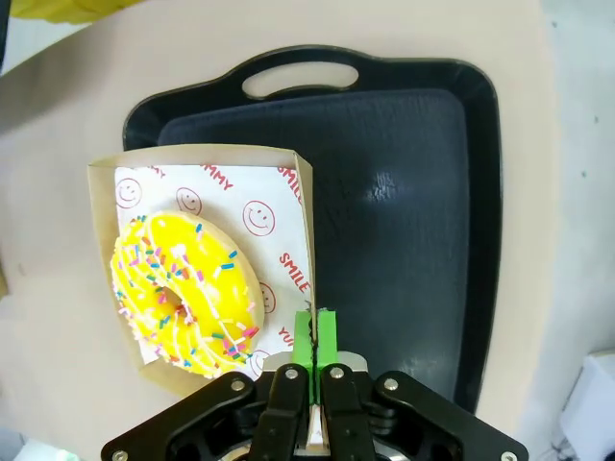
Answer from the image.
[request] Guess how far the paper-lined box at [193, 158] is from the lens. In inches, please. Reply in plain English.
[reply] The paper-lined box at [193, 158] appears at a camera distance of 6.3 inches.
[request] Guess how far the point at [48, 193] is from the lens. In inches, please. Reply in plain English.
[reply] The point at [48, 193] appears at a camera distance of 11.4 inches.
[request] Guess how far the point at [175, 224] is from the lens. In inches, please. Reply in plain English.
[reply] The point at [175, 224] appears at a camera distance of 6.2 inches.
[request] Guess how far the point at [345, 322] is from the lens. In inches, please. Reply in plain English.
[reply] The point at [345, 322] appears at a camera distance of 11.7 inches.
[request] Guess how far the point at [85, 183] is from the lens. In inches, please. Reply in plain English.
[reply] The point at [85, 183] appears at a camera distance of 11.2 inches.
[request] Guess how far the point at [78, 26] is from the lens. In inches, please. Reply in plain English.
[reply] The point at [78, 26] appears at a camera distance of 9.5 inches.
